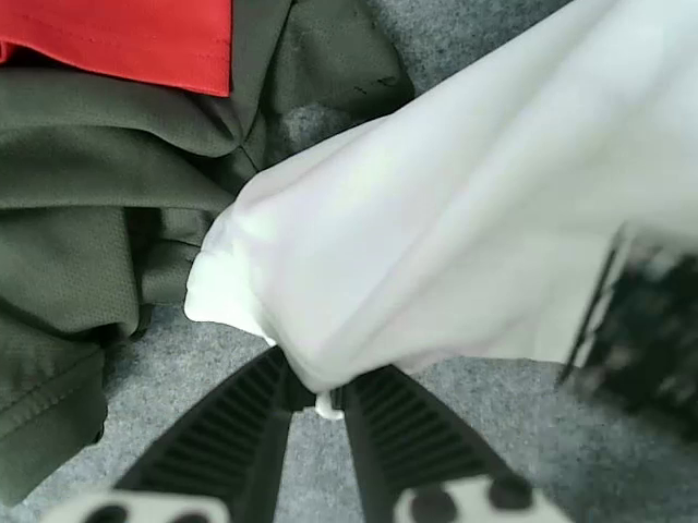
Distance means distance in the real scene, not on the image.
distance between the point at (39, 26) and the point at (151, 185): 0.054 meters
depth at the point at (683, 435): 0.204 meters
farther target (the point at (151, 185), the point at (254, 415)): the point at (151, 185)
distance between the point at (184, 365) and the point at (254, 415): 0.130 meters
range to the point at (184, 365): 0.219 meters
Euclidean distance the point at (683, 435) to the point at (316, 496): 0.158 meters
